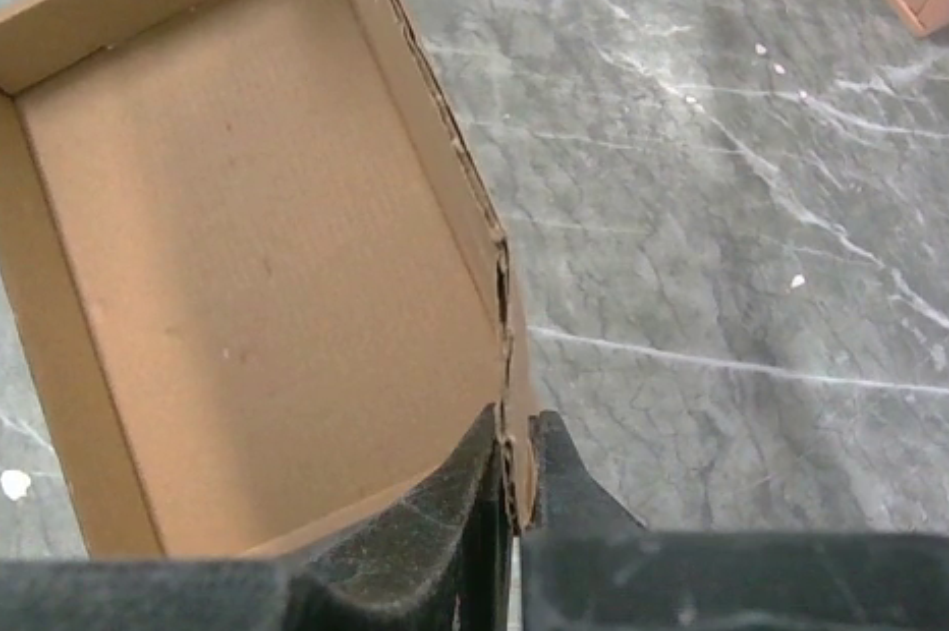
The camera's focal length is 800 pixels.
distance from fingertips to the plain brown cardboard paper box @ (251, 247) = 16.5 cm
